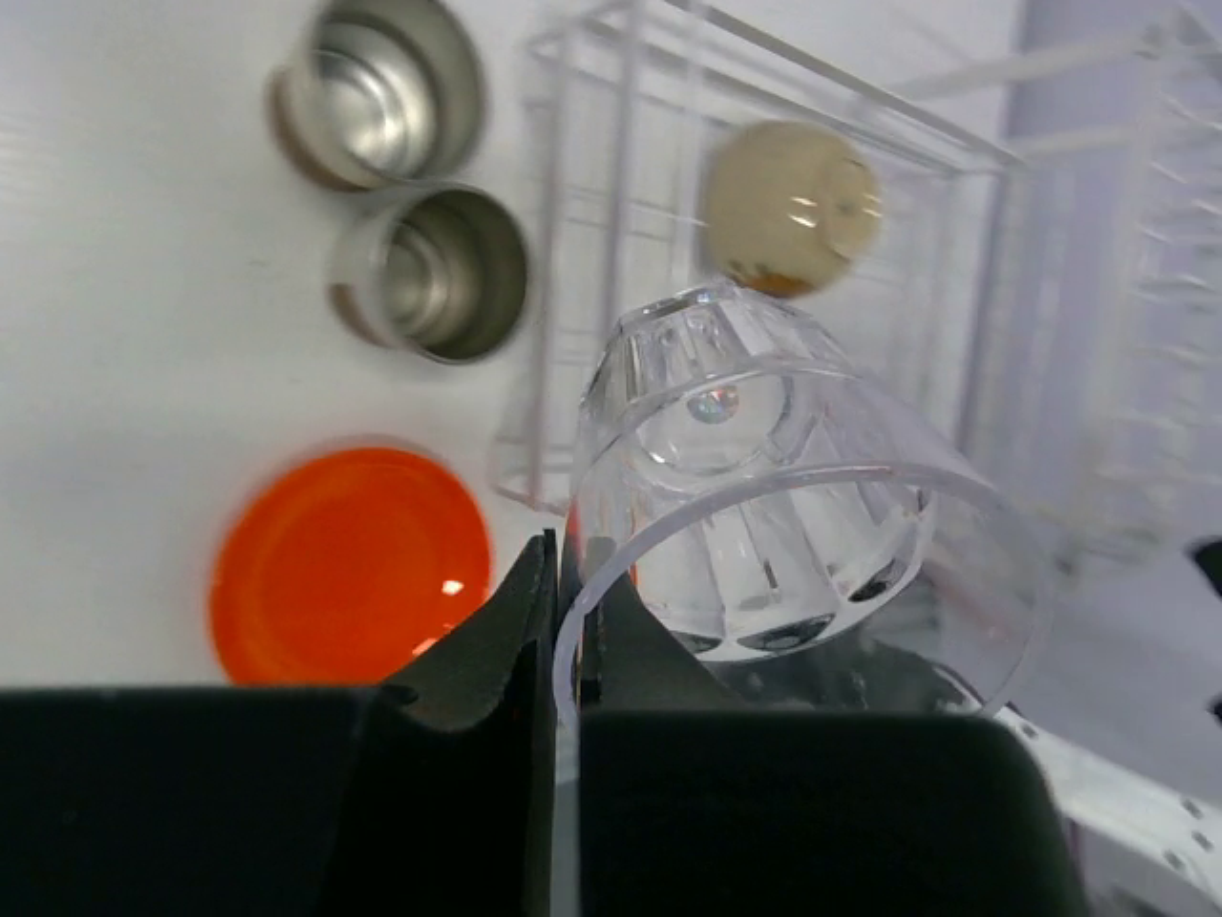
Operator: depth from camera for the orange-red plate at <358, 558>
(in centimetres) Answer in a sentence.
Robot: From the viewpoint of this photo, the orange-red plate at <358, 558> is 39.9 centimetres away.
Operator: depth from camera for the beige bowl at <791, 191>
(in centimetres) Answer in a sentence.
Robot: From the viewpoint of this photo, the beige bowl at <791, 191> is 43.3 centimetres away.
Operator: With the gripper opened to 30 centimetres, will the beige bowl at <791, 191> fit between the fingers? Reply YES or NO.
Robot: YES
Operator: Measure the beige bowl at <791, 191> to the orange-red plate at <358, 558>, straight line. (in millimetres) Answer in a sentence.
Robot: The distance from the beige bowl at <791, 191> to the orange-red plate at <358, 558> is 320 millimetres.
